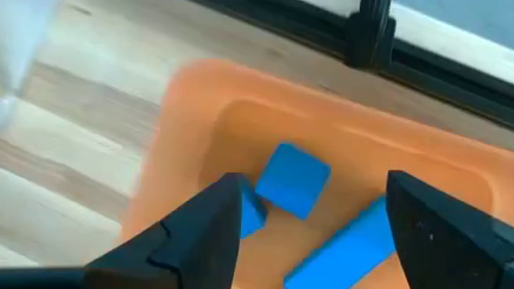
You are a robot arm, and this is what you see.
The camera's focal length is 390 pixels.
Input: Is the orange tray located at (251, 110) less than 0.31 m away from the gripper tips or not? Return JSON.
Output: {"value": true}
